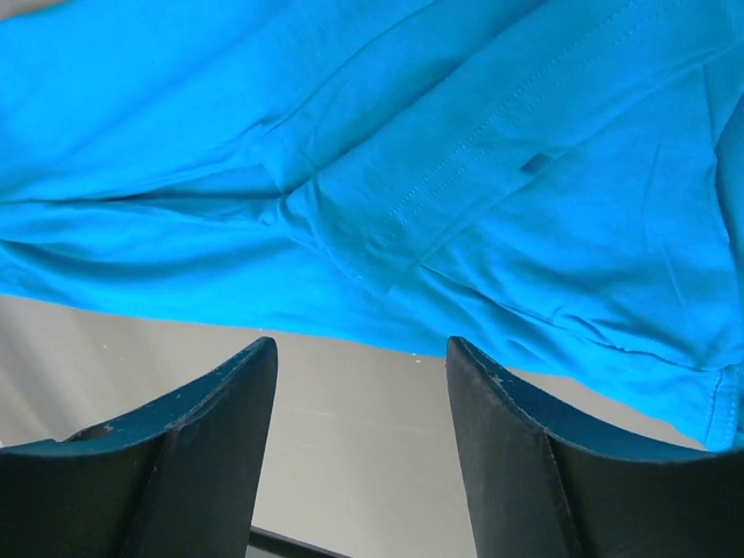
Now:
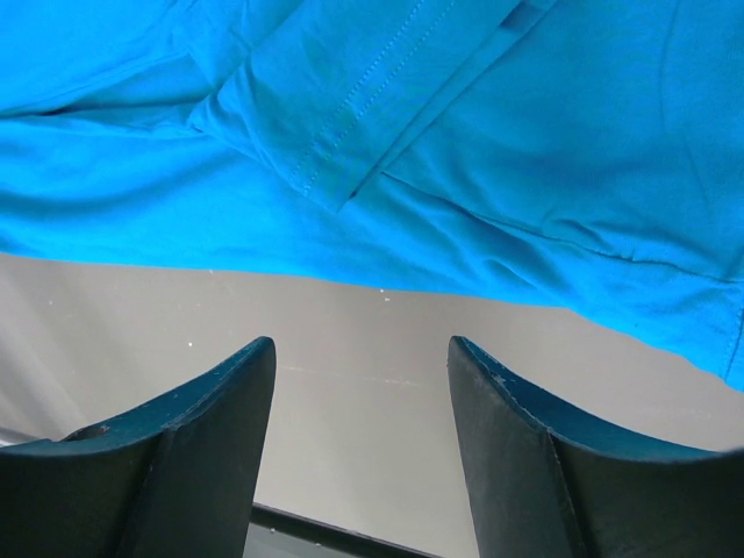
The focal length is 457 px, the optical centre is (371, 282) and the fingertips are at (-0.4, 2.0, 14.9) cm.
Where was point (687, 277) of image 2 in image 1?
[668, 365]
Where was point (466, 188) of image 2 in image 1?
[490, 282]
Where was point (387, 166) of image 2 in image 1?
[425, 260]
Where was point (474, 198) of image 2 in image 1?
[497, 290]
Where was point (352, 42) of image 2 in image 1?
[402, 171]
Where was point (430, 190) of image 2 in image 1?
[460, 280]
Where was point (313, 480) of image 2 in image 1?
[332, 513]
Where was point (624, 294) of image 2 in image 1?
[619, 374]
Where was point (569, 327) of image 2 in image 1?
[576, 393]
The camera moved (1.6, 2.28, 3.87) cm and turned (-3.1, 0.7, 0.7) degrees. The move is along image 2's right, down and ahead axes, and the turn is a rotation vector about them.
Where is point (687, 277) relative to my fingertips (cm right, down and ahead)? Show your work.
In image 1: (668, 365)
Lens distortion: small
Corrected for the turn = (668, 365) rotated by (3.1, -0.7, -0.7) degrees = (659, 336)
Shift in y = 336 − 277 = 59 px
Pixels from centre = 336 − 282 = 54 px
Depth = (focal length × move down − pixels from centre × move ahead) / shift = (457 × 2.28 − 54 × 3.87) / 59 = (1041.96 − 208.98) / 59 = 832.98 / 59 = 14.1 cm
Right of the camera ≈ 9.9 cm
Down from the camera ≈ -0.2 cm
Offset = (right, down, depth) − fingertips = (9.9, -0.2, 14.1) − (-0.4, 2.0, 14.9) = (10.3, -2.2, -0.8) cm
Would the fingertips close on that exact spot? no
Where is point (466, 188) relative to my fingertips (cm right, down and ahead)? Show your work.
In image 1: (490, 282)
Lens distortion: small
Corrected for the turn = (490, 282) rotated by (3.1, -0.7, -0.7) degrees = (484, 256)
Shift in y = 256 − 188 = 68 px
Pixels from centre = 256 − 282 = -26 px
Depth = (focal length × move down − pixels from centre × move ahead) / shift = (457 × 2.28 − (-26) × 3.87) / 68 = (1041.96 − (-100.62)) / 68 = 1142.58 / 68 = 16.8 cm
Right of the camera = (x − centre x) × depth / focal length = (466 − 371) × 16.8 / 457 = 3.5 cm
Down from the camera = (y − centre y) × depth / focal length = (188 − 282) × 16.8 / 457 = -3.5 cm
Offset = (right, down, depth) − fingertips = (3.5, -3.5, 16.8) − (-0.4, 2.0, 14.9) = (3.9, -5.5, 1.9) cm
Would the fingertips close on that exact spot? no
